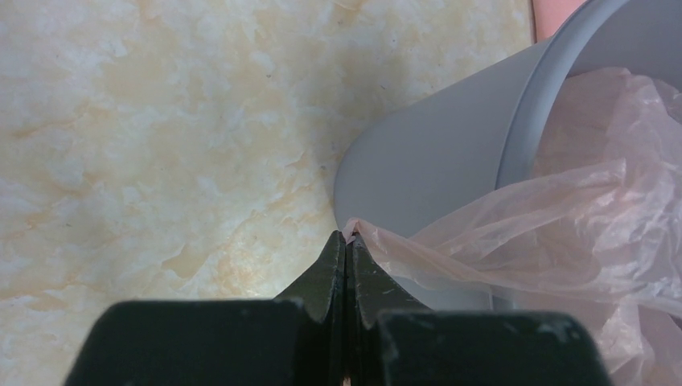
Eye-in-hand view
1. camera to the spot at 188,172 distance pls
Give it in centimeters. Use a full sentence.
The distance between the lens and the spot at 188,172 is 33.0cm.
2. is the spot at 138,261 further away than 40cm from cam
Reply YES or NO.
NO.
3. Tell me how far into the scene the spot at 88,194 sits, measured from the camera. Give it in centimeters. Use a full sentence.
In this image, the depth of the spot at 88,194 is roughly 30.2cm.
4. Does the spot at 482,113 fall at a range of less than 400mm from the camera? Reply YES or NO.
YES.
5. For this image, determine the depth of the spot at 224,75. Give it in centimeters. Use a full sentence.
Along the camera's viewing axis, the spot at 224,75 is 33.6cm out.
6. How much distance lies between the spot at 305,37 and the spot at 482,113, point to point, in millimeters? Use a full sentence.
The direct distance between the spot at 305,37 and the spot at 482,113 works out to 251mm.
